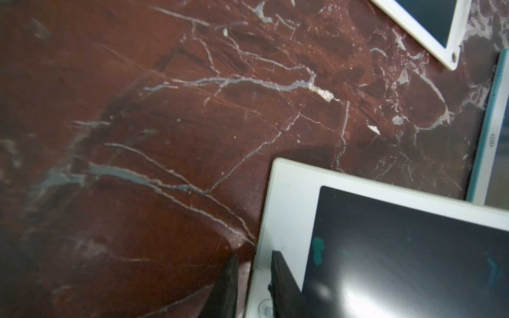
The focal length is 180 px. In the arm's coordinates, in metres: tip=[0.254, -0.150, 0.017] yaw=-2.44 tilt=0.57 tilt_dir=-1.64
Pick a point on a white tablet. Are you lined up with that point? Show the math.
White tablet: at (363, 264)
Spot straight below the gripper: (252, 256)
Offset right in the picture ≈ 0.051 m
Offset up in the picture ≈ -0.001 m
Picture right, in the arm's axes = (cos(yaw), sin(yaw)) = (cos(-2.44), sin(-2.44)) = (-0.764, -0.645)
Picture up, in the arm's axes = (-sin(yaw), cos(yaw)) = (0.645, -0.764)
Move = offset right * picture right + offset up * picture up = 0.051 * (-0.764, -0.645) + (-0.001) * (0.645, -0.764) = (-0.040, -0.032) m
New position = tip + move = (0.254, -0.150) + (-0.040, -0.032) = (0.214, -0.182) m
Distance to move = sqrt((-0.040)^2 + (-0.032)^2) = 0.051 m
Lined up (within 0.02 m)? 0.051 >= 0.02, so no
